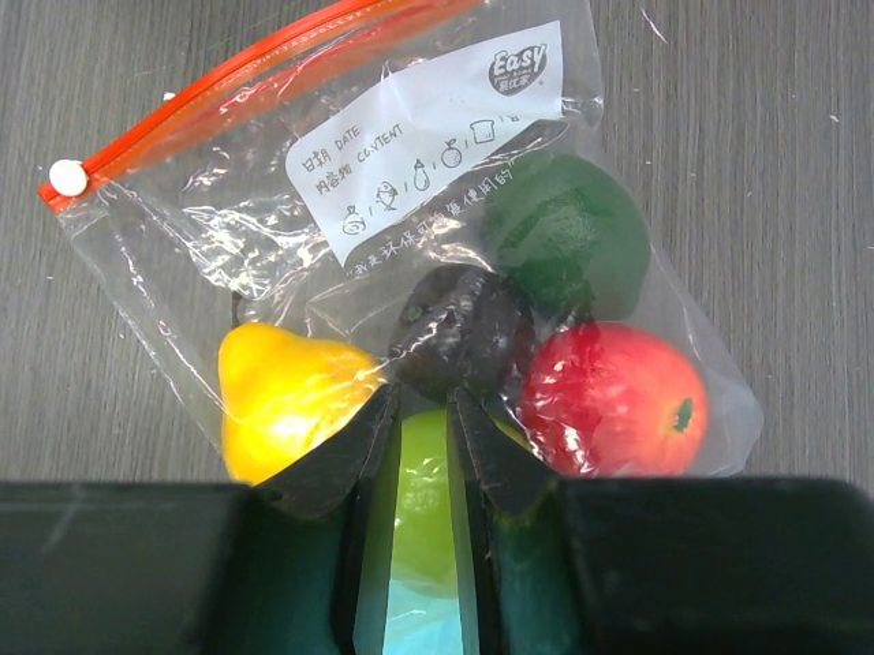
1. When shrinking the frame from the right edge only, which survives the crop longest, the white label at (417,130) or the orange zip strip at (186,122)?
The orange zip strip
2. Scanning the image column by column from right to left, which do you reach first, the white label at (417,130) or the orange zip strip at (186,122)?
The white label
